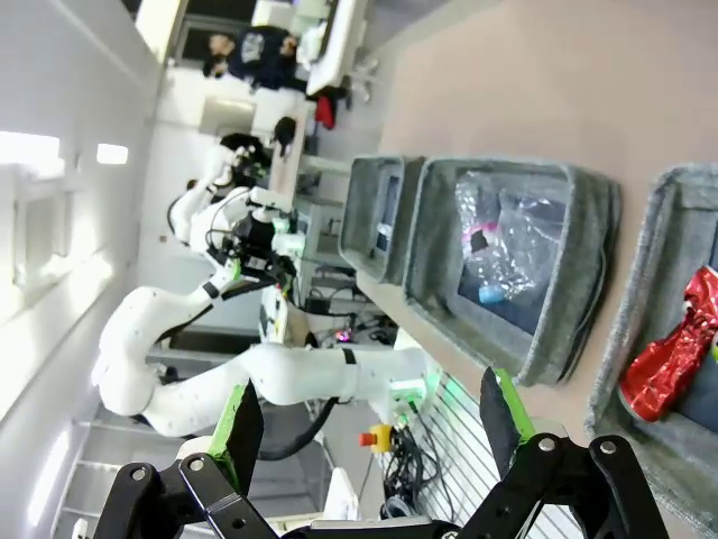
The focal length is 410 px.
Input: Okay, point <479, 164> versus point <25, 281>: which one's closer to the camera?
Output: point <479, 164>
Input: Tell me the distance between point <57, 458> and point <25, 281>. I need it in m.
Output: 1.48m
Input: Say which is nearer to the lens: point <57, 458> or point <316, 494>.
Output: point <57, 458>
Input: From where this photo was taken, how far away is point <37, 328>? I need it in m.
Output: 2.14m
Input: How far is point <479, 164> away from point <92, 91>? I need it in m.
Output: 3.59m
